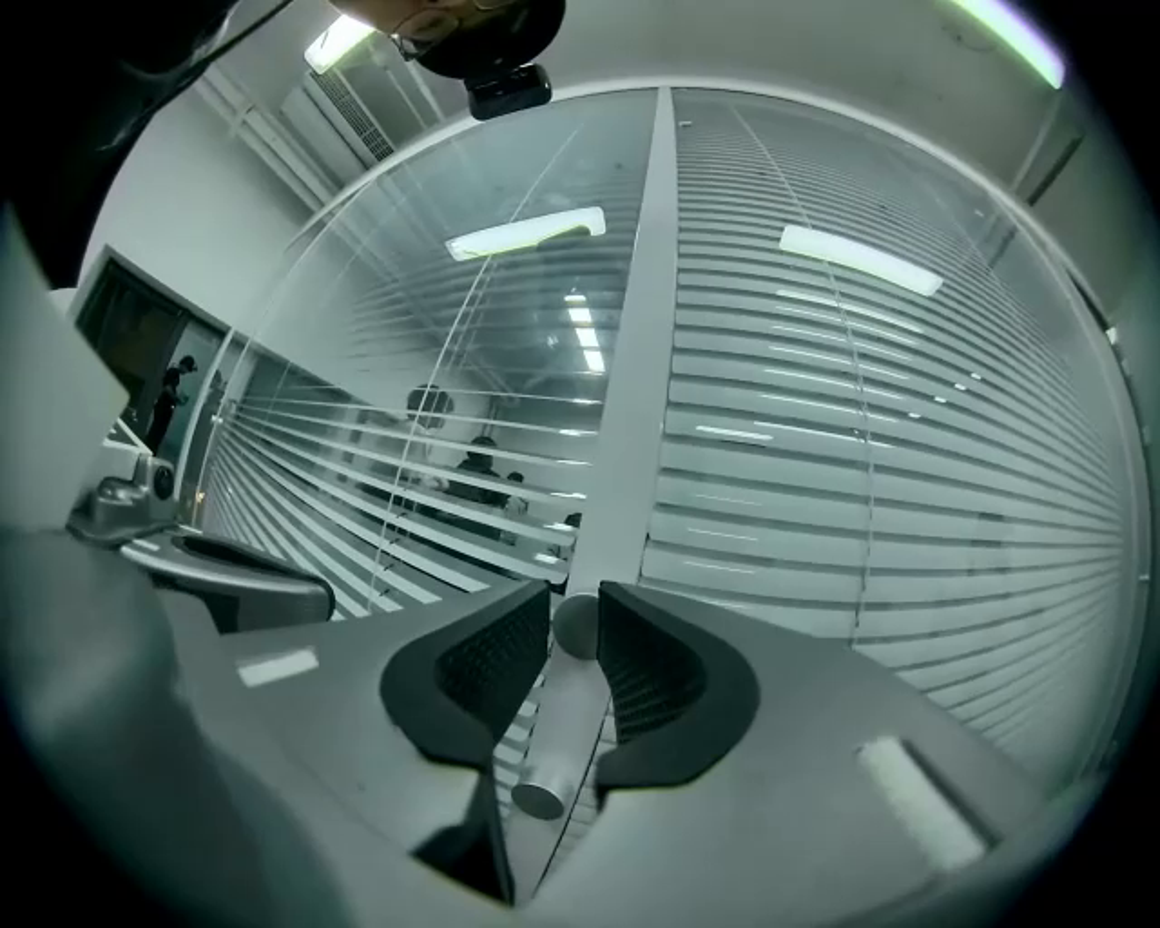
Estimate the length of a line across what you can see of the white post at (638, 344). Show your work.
Actual span ≈ 3.4 cm
Edges: (616, 340), (670, 350)
Span in the image = √((670 - 616)² + (350 - 340)²) = 55 px
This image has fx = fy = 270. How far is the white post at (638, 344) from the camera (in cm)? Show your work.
Depth = focal length · actual span / span in the image = 270 · 3.4 / 55 = 16.7 cm
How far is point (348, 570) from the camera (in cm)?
20.6
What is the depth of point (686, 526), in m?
0.139
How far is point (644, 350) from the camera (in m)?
0.160
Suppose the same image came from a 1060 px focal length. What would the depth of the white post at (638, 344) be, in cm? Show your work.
Depth = focal length · actual span / span in the image = 1060 · 3.4 / 55 = 65.5 cm
